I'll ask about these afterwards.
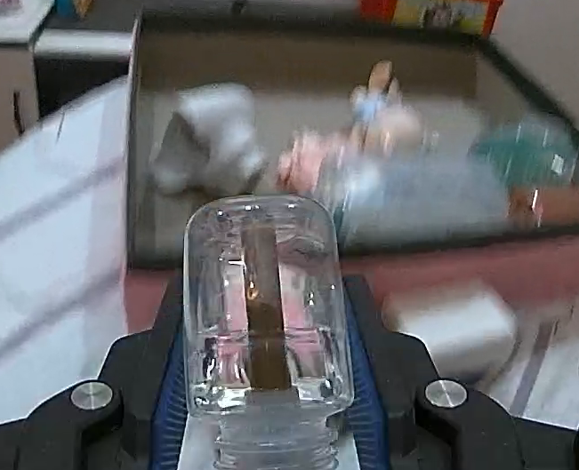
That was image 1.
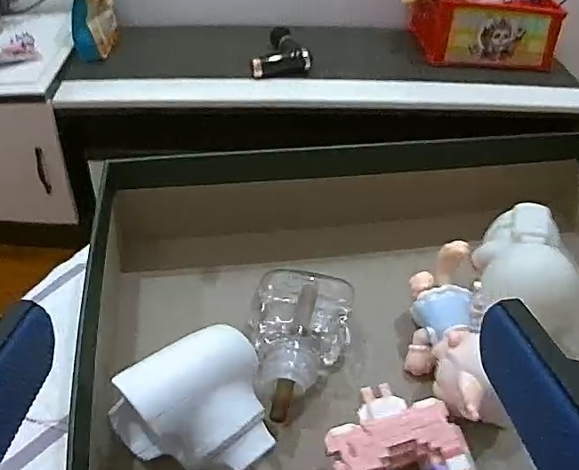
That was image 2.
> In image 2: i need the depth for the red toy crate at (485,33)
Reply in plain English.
From where the picture was taken, the red toy crate at (485,33) is about 109 cm away.
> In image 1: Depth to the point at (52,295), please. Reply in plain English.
Along the camera's viewing axis, the point at (52,295) is 24 cm out.
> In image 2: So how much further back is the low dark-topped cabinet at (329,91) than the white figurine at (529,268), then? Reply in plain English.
Seen from the camera, the low dark-topped cabinet at (329,91) lies further off than the white figurine at (529,268) by about 81 cm.
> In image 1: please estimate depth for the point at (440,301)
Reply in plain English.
Looking through the camera, the point at (440,301) is about 23 cm away.
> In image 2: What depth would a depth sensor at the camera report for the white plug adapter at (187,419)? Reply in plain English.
The white plug adapter at (187,419) appears at a camera distance of 18 cm.
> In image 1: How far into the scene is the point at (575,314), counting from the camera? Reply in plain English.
The camera is separated from the point at (575,314) by 28 cm.
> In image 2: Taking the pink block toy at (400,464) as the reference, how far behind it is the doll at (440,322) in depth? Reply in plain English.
With the pink block toy at (400,464) set to zero depth, the doll at (440,322) sits at 4 cm.
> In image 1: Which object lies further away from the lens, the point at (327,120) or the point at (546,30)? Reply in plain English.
Between the point at (546,30) and the point at (327,120), the one that lies farther from the camera is the point at (546,30).
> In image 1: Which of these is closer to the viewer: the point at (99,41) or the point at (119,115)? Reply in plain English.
The point at (99,41) and the point at (119,115) differ in depth, and the closer of them is the point at (119,115).
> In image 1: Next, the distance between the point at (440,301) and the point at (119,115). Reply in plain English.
The real-world distance between the point at (440,301) and the point at (119,115) is approximately 24 cm.
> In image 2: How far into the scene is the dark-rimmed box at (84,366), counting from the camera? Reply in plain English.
The scene depth at the dark-rimmed box at (84,366) is 19 cm.
